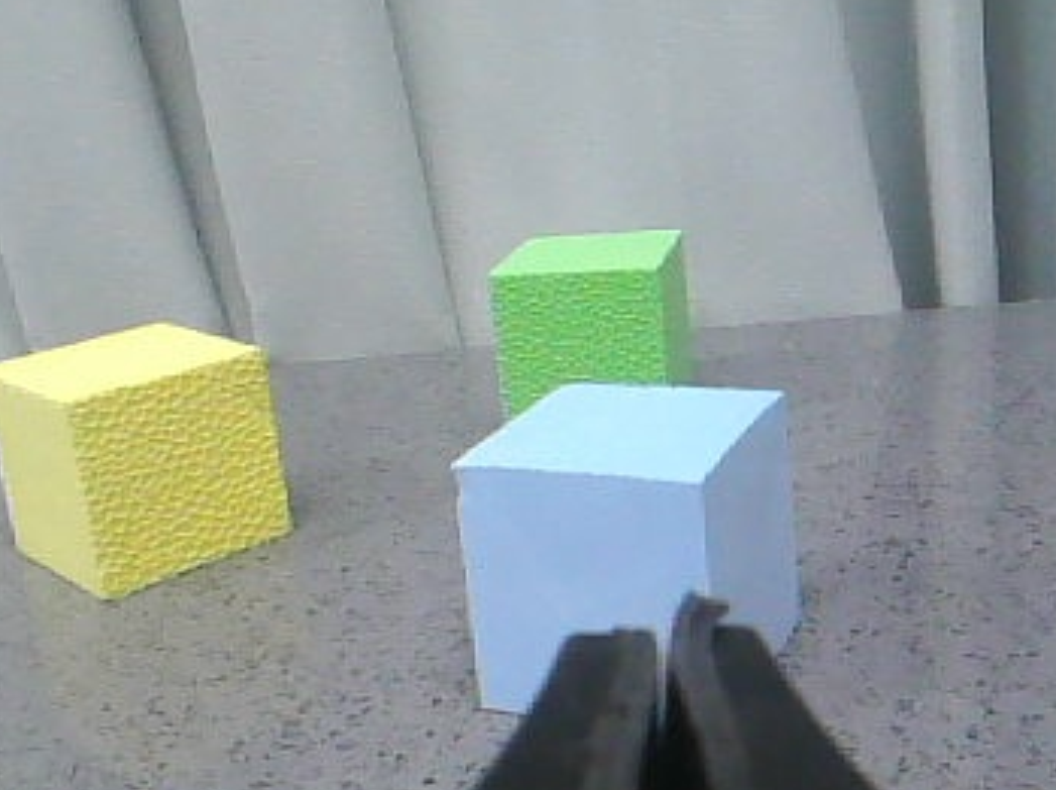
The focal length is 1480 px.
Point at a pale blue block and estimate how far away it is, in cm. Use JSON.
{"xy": [612, 500], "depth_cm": 31.5}
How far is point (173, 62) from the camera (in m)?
0.627
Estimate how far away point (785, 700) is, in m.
0.105
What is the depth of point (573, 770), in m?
0.094
